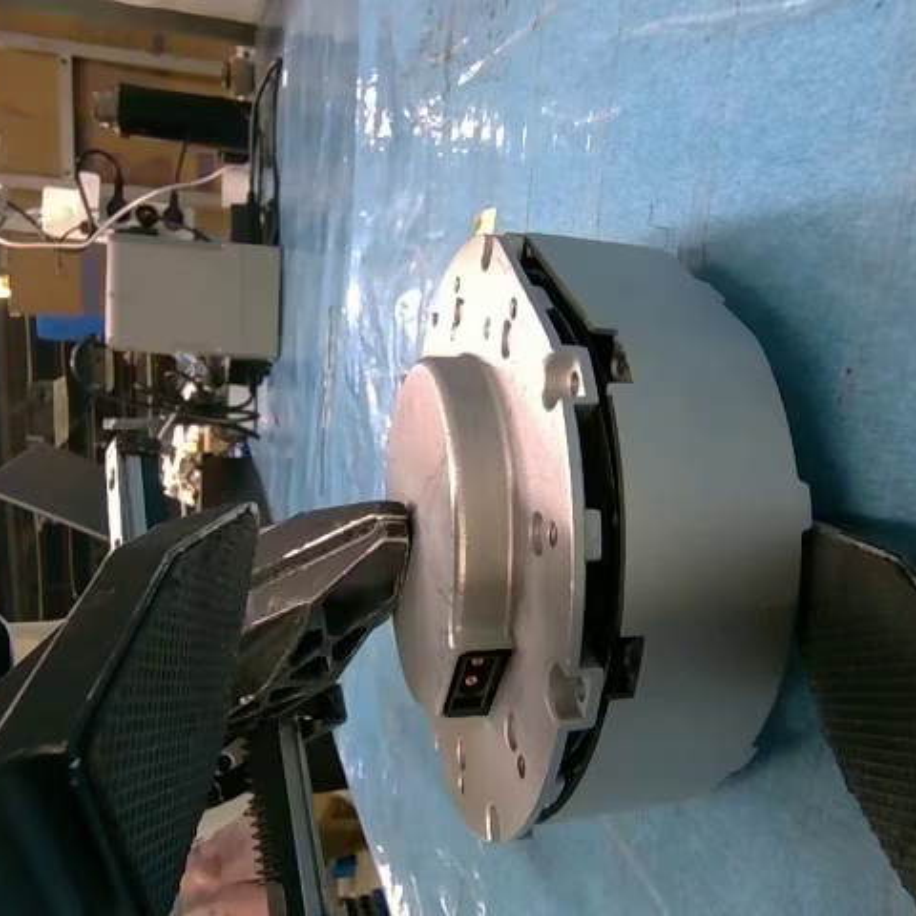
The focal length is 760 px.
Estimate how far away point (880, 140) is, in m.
0.096
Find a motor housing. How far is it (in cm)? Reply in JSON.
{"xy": [691, 535], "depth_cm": 9.0}
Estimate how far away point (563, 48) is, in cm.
18.3
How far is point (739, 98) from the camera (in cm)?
12.2
